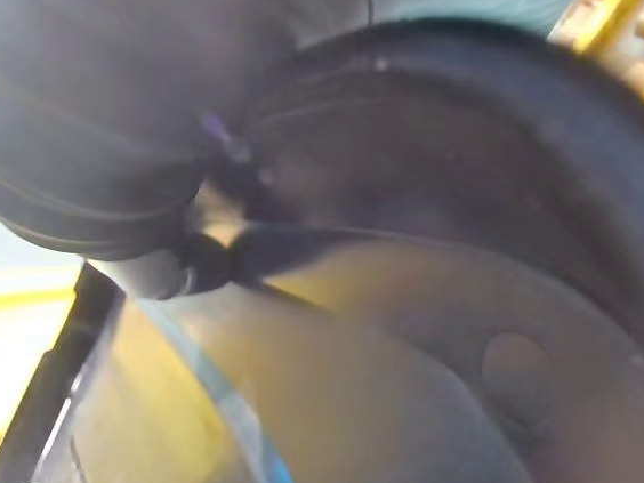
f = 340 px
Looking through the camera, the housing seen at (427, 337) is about 86 mm away.
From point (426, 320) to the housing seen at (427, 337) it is 4 mm.
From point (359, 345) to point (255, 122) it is 64 mm.
